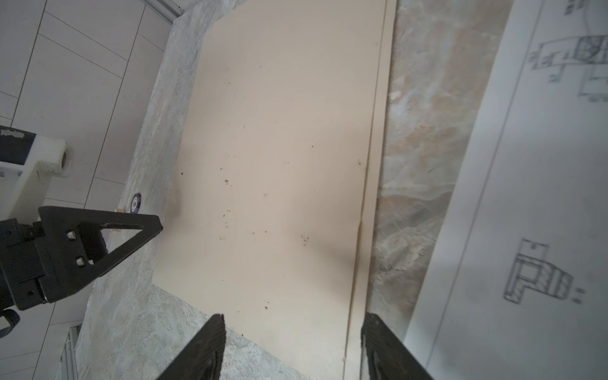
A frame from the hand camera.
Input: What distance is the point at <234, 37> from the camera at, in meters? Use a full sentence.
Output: The estimated depth of the point at <234, 37> from the camera is 0.291 meters.
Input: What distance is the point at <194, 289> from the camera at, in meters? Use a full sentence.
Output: From the viewpoint of this photo, the point at <194, 289> is 0.234 meters away.
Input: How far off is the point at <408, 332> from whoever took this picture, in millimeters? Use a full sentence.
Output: Looking through the camera, the point at <408, 332> is about 110 millimeters away.
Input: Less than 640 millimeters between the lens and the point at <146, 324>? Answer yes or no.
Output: Yes.
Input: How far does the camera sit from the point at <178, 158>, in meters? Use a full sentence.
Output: The camera is separated from the point at <178, 158> by 0.328 meters.
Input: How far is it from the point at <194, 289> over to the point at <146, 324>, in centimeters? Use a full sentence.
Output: A string stretched from the point at <194, 289> to the point at <146, 324> would measure 13.0 centimeters.
